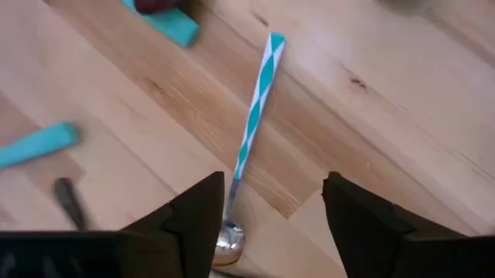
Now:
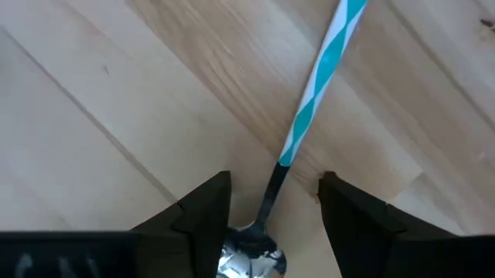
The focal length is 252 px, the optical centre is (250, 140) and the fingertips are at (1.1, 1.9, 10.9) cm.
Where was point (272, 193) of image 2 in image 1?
[232, 195]
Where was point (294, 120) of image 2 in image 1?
[239, 151]
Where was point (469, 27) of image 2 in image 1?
[344, 84]
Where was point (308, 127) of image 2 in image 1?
[247, 155]
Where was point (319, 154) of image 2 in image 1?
[262, 171]
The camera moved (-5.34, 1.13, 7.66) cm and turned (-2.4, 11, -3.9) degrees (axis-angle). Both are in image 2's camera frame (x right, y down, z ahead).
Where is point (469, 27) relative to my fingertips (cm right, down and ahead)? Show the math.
In image 1: (344, 84)
Lens distortion: small
Without the rotation = (344, 84) rotated by (2.4, -11, 3.9) degrees = (296, 81)
Disparity in x = 296 - 469 = -173 px
Pixels from centre = 296 - 250 = 46 px
Depth = (focal length * move right - pixels from centre * move ahead) / disparity = (252 * (-5.34) - 46 * 7.66) / (-173) = (-1345.68 - 352.36) / (-173) = -1698.04 / (-173) = 9.8 cm
Right of the camera ≈ 8.7 cm
Down from the camera ≈ -4.5 cm
Offset = (right, down, depth) - fingertips = (8.7, -4.5, 9.8) - (1.1, 1.9, 10.9) = (7.6, -6.4, -1.1) cm
Between the fingers? no
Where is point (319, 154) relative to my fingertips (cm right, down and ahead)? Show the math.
In image 1: (262, 171)
Lens distortion: small
Without the rotation = (262, 171) rotated by (2.4, -11, 3.9) degrees = (212, 160)
Disparity in x = 212 - 319 = -107 px
Pixels from centre = 212 - 250 = -38 px
Depth = (focal length * move right - pixels from centre * move ahead) / disparity = (252 * (-5.34) - (-38) * 7.66) / (-107) = (-1345.68 - (-291.08)) / (-107) = -1054.6 / (-107) = 9.9 cm
Right of the camera = (x - centre x) * depth / focal length = (319 - 250) * 9.9 / 252 = 2.7 cm
Down from the camera = (y - centre y) * depth / focal length = (154 - 140) * 9.9 / 252 = 0.5 cm
Offset = (right, down, depth) - fingertips = (2.7, 0.5, 9.9) - (1.1, 1.9, 10.9) = (1.6, -1.4, -1.0) cm
Between the fingers? maybe
